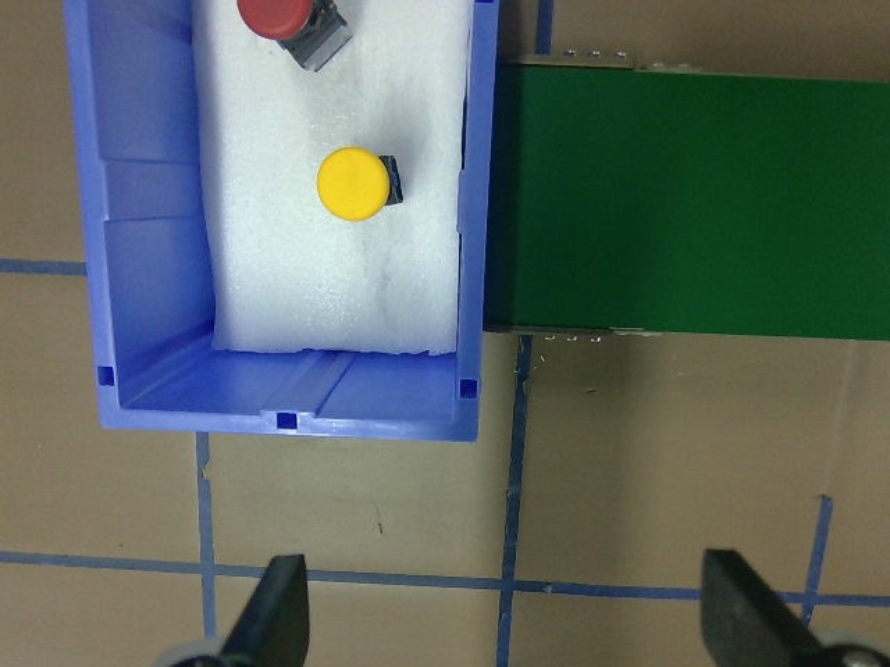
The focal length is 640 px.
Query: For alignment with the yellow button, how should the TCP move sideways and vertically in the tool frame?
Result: 6.4 cm left, 11.9 cm up
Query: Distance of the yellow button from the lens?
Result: about 33.9 cm
